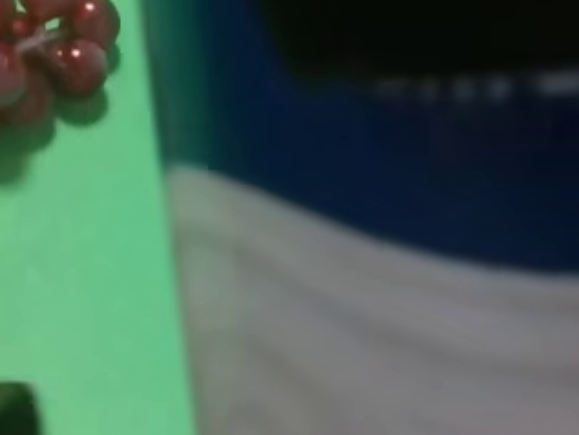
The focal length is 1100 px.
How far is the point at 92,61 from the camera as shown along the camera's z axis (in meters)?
0.34

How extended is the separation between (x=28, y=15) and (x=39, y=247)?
0.07 meters

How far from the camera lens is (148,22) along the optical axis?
1.202 ft

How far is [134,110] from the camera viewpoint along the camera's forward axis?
358 mm

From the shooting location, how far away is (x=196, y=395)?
311 mm

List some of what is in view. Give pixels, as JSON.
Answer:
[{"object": "bottle", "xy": [567, 326]}]

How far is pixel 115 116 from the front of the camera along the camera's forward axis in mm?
355

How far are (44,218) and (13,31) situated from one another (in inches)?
2.23

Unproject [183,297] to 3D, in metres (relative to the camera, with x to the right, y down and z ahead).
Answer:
(-0.031, 0.023, 0.329)

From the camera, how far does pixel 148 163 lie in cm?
35.0

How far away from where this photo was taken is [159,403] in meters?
0.31

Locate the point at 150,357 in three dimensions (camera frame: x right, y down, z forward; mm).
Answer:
(-39, 39, 320)

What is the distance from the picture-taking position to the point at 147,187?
13.61 inches
